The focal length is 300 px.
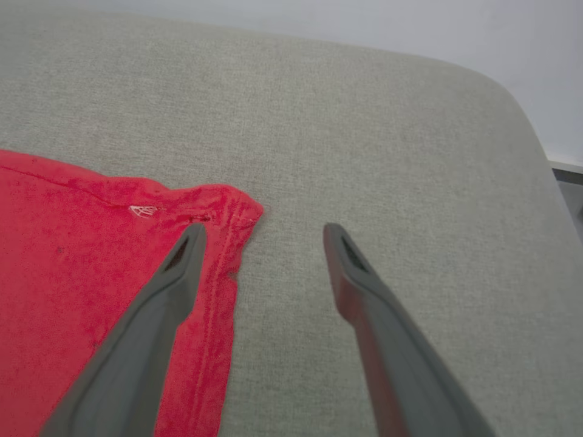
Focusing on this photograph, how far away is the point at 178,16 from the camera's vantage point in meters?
0.46

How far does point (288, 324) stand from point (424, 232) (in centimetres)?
12.3

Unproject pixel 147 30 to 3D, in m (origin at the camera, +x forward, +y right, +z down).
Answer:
(0.292, -0.151, -0.198)

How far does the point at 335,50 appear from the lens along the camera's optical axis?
0.33m

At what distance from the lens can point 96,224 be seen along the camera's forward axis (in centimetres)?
17.8

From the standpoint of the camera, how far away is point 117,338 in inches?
2.48

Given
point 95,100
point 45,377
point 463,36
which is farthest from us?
point 463,36

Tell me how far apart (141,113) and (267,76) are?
121 millimetres

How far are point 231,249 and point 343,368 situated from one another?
3.82 inches

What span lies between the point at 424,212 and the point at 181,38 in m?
0.29

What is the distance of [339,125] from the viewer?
0.26m

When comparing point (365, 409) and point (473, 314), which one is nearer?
point (365, 409)

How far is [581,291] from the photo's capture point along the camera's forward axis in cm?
23.8

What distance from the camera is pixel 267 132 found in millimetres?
243

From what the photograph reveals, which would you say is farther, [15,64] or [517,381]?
[15,64]

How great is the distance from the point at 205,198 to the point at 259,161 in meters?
0.06

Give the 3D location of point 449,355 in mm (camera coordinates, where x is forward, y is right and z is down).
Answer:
(194, 99, 86)

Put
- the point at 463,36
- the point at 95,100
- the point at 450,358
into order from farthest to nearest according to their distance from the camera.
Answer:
the point at 463,36 → the point at 95,100 → the point at 450,358

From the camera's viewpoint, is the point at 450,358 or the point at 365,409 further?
the point at 450,358

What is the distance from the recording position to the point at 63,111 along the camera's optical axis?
21.7 cm

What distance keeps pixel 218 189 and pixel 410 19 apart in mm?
466

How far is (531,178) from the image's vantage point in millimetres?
285

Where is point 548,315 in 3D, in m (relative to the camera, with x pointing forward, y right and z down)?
(0.222, 0.182, 0.069)
